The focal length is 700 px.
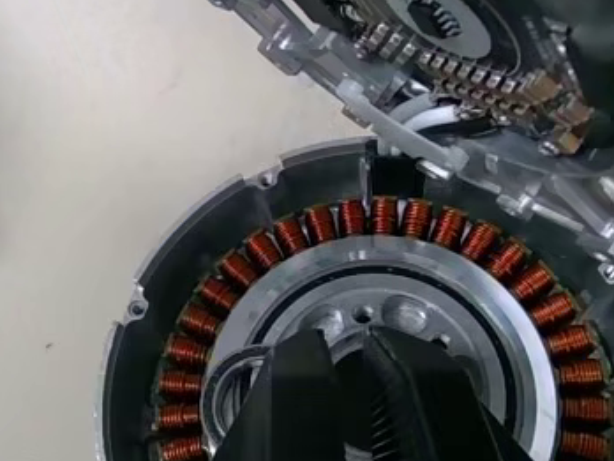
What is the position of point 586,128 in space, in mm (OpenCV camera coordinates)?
(34, -12, 88)

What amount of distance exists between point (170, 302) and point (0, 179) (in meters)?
0.071

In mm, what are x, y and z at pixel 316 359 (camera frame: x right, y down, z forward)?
(1, 15, 83)

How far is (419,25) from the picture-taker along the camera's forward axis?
9.4 centimetres

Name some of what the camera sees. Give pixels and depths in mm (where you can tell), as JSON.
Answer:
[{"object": "motor housing", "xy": [590, 437], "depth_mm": 119}, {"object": "thin loose ring", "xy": [232, 378]}]

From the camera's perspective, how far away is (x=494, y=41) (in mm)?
85

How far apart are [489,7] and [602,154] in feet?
0.081

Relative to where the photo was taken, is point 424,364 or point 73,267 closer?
point 424,364

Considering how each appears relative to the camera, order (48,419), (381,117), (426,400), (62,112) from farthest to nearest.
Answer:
1. (62,112)
2. (48,419)
3. (381,117)
4. (426,400)

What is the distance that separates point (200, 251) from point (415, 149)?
1.79 inches

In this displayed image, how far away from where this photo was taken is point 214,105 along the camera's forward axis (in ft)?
0.587

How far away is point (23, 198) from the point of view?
0.171 meters

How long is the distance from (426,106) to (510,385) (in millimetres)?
51

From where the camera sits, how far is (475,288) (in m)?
0.131

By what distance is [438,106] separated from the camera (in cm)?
11.2

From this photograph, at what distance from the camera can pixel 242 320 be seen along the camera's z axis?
5.14 inches

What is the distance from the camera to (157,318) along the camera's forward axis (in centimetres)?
13.2

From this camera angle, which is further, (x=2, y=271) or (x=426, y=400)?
(x=2, y=271)
